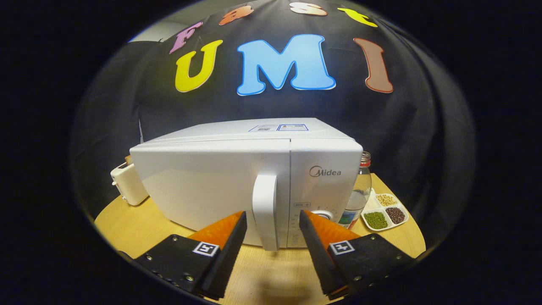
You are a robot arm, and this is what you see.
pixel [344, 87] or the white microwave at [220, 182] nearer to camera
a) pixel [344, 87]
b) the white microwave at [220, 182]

b

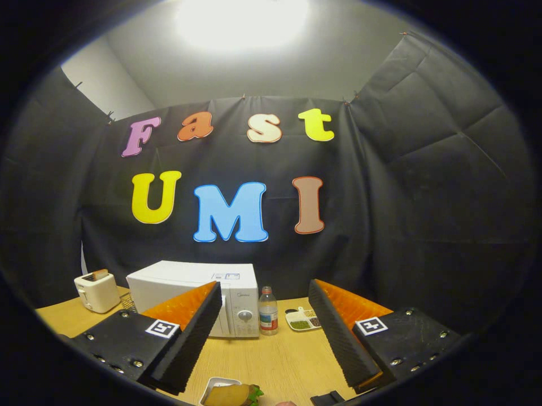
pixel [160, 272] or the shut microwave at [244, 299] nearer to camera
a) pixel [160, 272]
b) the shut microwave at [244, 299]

b

